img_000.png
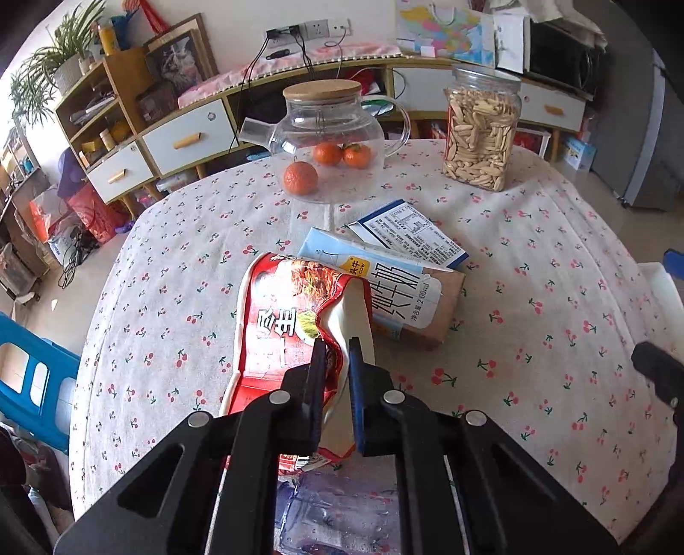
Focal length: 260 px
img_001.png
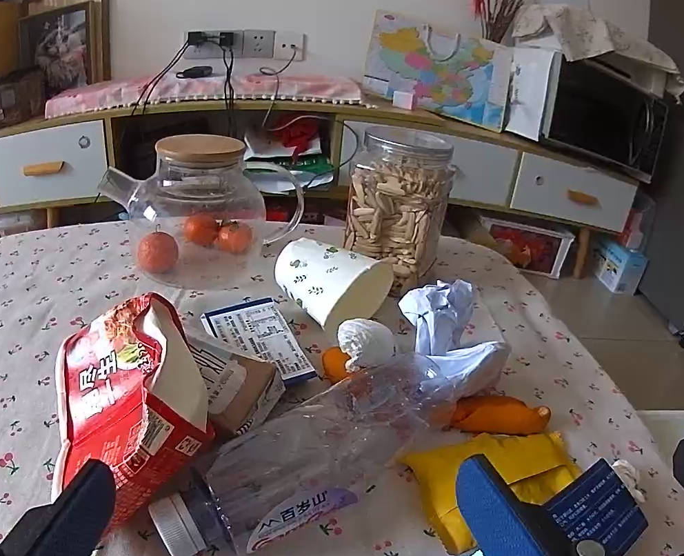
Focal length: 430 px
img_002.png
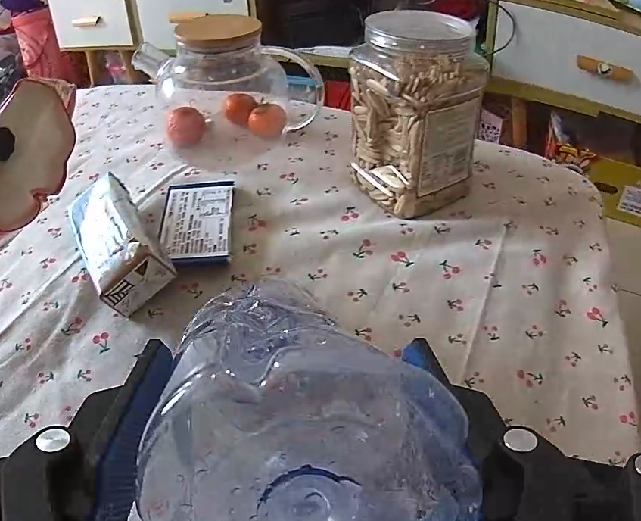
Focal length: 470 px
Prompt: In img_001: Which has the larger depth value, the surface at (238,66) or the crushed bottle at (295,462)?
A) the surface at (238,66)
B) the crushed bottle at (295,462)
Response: A

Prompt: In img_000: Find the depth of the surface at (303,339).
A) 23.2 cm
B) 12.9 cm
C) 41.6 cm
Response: B

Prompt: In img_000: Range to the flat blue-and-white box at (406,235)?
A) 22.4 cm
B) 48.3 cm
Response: A

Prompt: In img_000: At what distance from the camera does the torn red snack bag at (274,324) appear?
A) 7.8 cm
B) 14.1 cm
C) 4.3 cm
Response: B

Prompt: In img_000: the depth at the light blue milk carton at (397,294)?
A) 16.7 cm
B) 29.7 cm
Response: A

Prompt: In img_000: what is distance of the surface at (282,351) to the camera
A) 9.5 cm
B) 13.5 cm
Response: B

